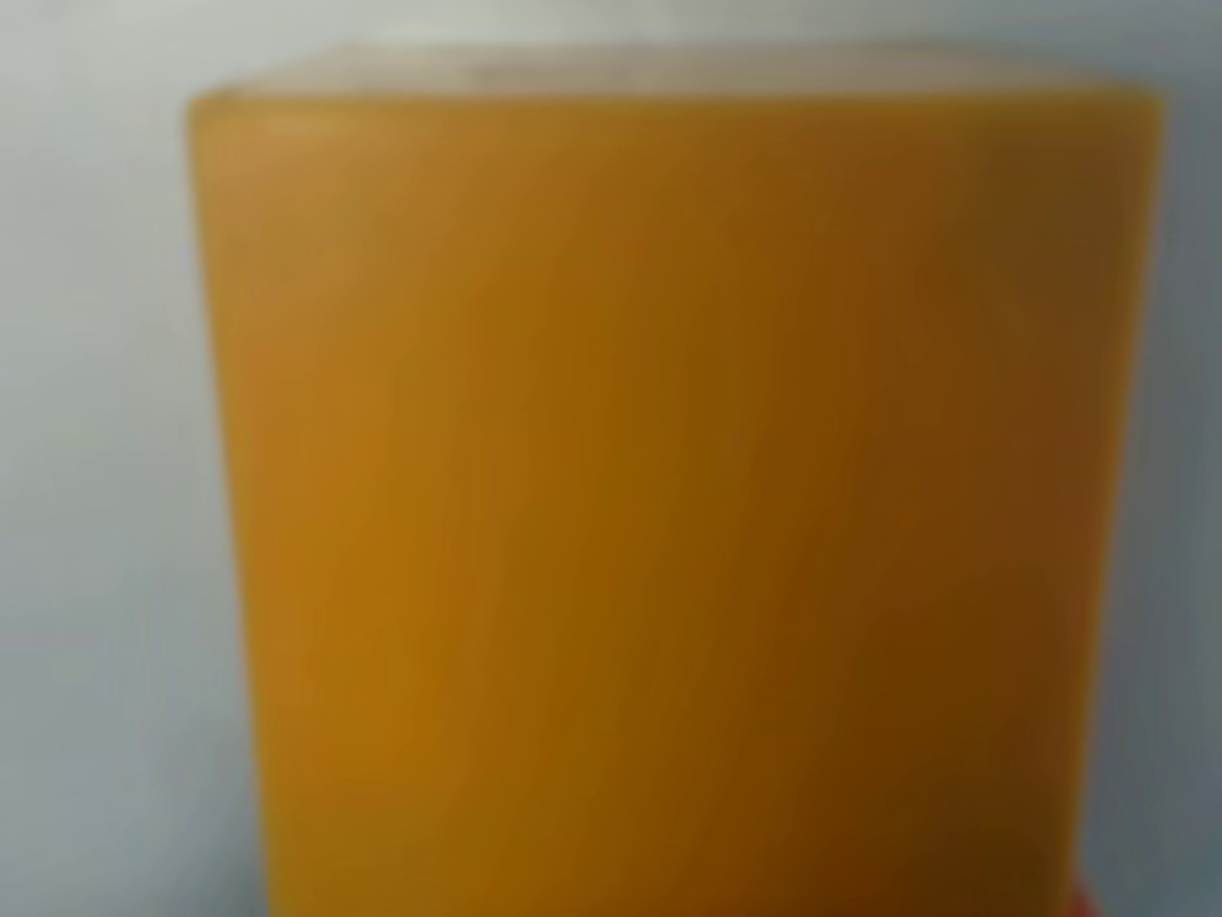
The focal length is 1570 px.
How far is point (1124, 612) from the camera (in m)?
0.134
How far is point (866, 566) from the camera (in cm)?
8.5
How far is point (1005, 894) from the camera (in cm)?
9.3
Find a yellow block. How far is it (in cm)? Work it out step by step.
Location: (671, 392)
Edge pixels: (233, 492), (1111, 488)
Size in the image = √((1111 − 233)² + (492 − 488)²) = 878 px
Real size ≈ 4.6 cm
Distance = focal length × real size ÷ size in the image = 1570 × 4.6 ÷ 878 = 8.2 cm
